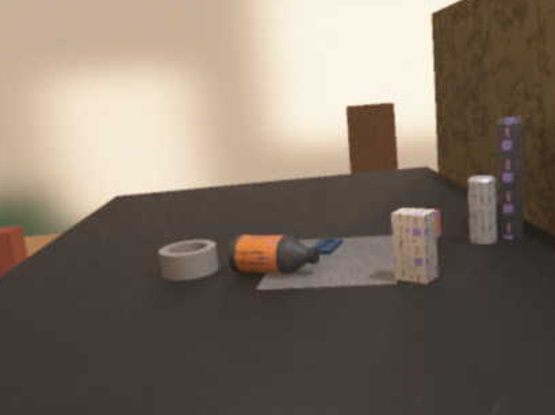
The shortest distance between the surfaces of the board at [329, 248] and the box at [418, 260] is 19.7 cm.
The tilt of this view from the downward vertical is 78°.
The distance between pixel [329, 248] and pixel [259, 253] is 18.5 cm.
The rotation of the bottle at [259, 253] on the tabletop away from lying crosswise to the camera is 25°.
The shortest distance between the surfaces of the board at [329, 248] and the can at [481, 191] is 27.0 cm.
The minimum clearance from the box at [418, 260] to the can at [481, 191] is 19.5 cm.
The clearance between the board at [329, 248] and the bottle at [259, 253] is 8.0 cm.
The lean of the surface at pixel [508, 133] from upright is 0°.
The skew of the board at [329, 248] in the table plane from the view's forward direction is 23°.
